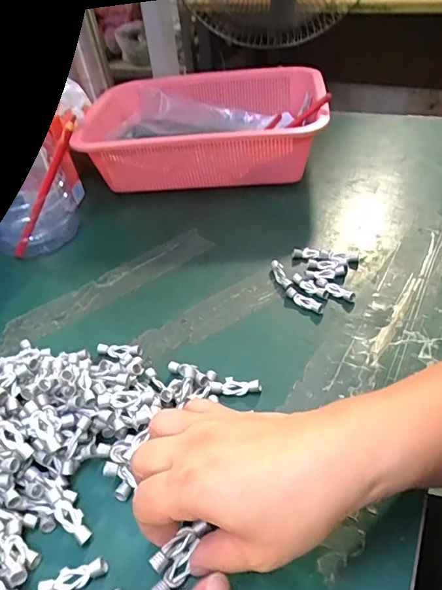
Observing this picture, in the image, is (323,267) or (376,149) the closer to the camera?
(323,267)

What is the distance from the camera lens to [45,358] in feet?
1.27

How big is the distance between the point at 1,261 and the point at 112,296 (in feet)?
0.51

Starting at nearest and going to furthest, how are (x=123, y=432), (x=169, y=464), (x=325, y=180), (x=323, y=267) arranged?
1. (x=169, y=464)
2. (x=123, y=432)
3. (x=323, y=267)
4. (x=325, y=180)

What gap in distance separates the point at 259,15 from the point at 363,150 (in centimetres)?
52.7

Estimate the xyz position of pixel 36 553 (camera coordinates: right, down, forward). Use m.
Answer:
(-0.109, 0.152, 0.275)

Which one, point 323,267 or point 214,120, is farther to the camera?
point 214,120

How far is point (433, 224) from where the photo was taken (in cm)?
48.1

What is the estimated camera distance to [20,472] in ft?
1.01

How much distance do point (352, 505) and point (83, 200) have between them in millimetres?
483

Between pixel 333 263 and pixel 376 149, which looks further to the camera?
pixel 376 149

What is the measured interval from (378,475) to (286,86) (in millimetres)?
548

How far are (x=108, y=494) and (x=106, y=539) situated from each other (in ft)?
0.09

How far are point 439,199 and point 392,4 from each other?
85.5 centimetres

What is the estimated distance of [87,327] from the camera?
419 mm

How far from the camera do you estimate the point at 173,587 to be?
0.25 metres

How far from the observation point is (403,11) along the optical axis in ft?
3.70

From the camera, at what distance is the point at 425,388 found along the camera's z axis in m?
0.25

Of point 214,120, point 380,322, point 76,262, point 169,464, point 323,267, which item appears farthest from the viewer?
point 214,120

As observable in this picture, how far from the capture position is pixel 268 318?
1.311ft

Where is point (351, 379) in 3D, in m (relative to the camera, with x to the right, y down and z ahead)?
(0.097, 0.063, 0.345)

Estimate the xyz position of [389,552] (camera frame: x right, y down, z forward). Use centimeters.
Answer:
(9.3, 14.3, 25.8)

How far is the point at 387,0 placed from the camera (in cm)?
113.1
